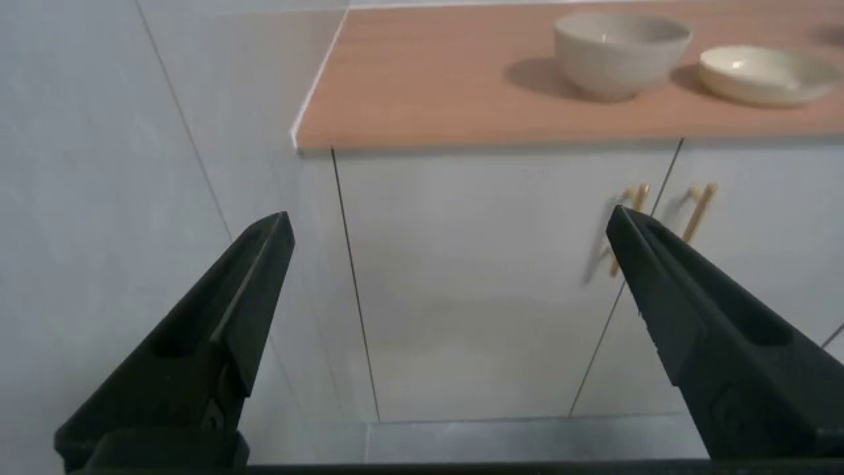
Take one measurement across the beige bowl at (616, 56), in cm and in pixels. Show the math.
Physical size ~ 12.7 cm
Edge pixels: (555, 56), (681, 56)
Size in the image = 681 - 555 = 126 px
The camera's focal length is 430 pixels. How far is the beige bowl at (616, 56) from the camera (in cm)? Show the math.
Distance = focal length * physical size / size in the image = 430 * 12.7 / 126 = 43.3 cm
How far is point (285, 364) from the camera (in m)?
0.383
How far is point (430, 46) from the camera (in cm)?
63.6
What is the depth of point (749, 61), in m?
0.538
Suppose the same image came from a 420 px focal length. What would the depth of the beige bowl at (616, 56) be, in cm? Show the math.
Distance = focal length * physical size / size in the image = 420 * 12.7 / 126 = 42.3 cm
